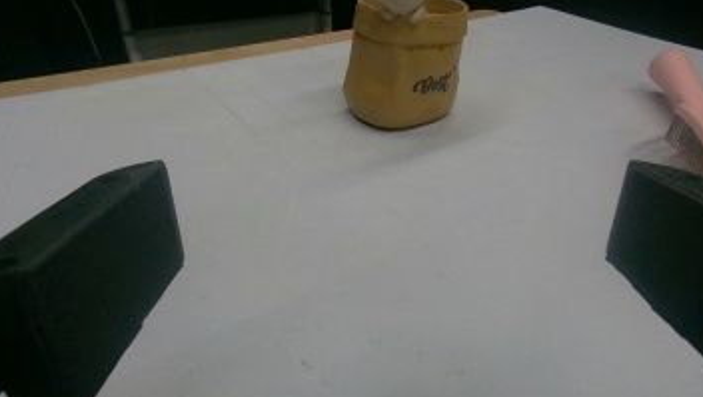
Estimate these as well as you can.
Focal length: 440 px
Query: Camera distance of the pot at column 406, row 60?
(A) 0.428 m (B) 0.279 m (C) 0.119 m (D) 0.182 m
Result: (B)
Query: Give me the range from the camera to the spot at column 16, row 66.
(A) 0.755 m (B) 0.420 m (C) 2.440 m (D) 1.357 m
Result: (D)
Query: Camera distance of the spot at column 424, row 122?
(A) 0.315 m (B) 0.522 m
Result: (A)
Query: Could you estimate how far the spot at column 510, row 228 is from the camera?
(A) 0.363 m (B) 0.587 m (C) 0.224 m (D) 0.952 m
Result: (C)
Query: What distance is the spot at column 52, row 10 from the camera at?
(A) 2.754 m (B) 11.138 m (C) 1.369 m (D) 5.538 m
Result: (C)
